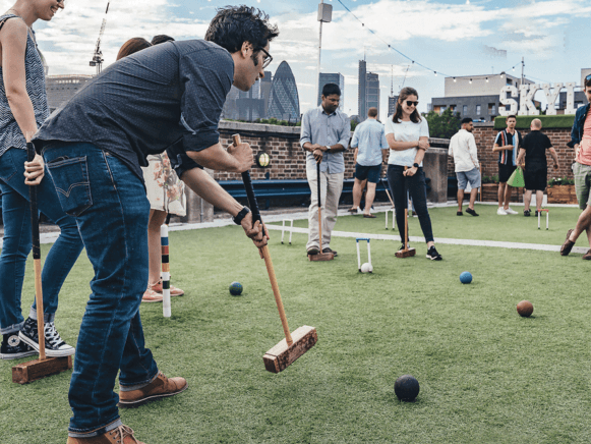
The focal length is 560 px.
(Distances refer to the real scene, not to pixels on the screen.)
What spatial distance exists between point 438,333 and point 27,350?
2.40m

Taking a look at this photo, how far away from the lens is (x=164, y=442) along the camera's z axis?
2209mm

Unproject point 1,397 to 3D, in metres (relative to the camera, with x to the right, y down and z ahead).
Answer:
(-1.34, 0.80, 2.65)

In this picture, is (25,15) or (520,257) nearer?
(25,15)

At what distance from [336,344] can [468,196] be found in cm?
1569

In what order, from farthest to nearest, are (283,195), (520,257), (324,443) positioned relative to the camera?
(283,195) > (520,257) > (324,443)

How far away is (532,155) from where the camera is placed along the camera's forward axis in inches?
436

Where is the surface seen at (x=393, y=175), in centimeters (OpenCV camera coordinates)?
(111, -52, 633)

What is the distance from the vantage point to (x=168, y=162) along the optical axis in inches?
178

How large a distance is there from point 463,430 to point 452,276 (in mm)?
3260

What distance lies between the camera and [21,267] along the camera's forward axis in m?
3.19

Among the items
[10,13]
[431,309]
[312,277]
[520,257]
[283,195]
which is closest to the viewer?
[10,13]

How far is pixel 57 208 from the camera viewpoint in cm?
297

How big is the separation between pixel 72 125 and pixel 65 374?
1.51 meters

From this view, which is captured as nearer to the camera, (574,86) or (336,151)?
(336,151)

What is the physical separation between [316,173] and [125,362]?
4.40m

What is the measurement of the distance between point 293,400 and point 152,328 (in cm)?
150

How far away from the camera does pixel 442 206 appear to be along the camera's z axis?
49.7ft

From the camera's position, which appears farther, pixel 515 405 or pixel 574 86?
pixel 574 86

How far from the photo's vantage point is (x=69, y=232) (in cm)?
300

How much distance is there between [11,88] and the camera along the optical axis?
2848mm

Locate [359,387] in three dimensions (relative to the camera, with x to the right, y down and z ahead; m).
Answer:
(0.31, 0.80, 2.70)

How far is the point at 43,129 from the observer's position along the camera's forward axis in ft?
6.78
